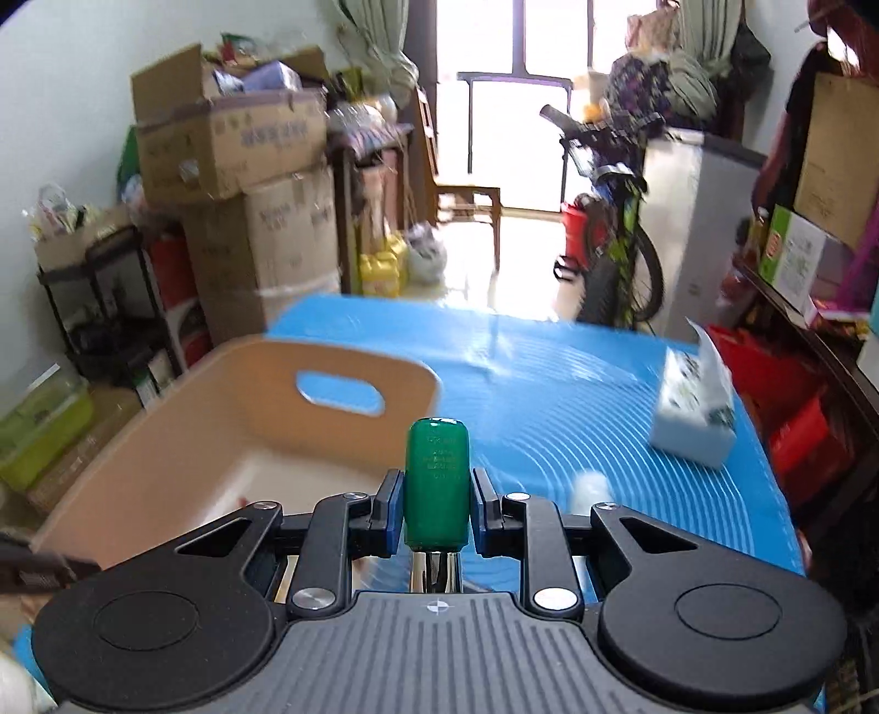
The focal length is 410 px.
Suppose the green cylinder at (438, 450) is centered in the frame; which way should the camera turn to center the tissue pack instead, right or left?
right
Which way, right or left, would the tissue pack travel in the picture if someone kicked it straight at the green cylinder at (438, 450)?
left
